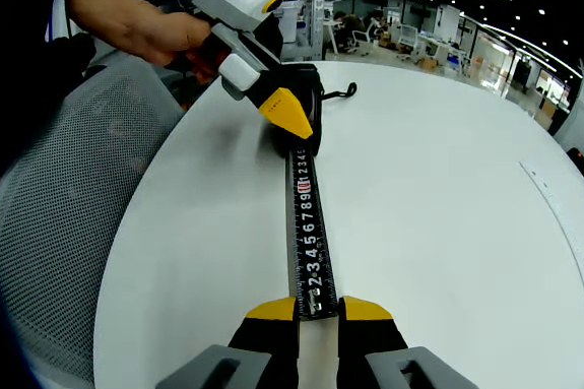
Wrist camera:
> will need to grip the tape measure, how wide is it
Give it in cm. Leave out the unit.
2.2
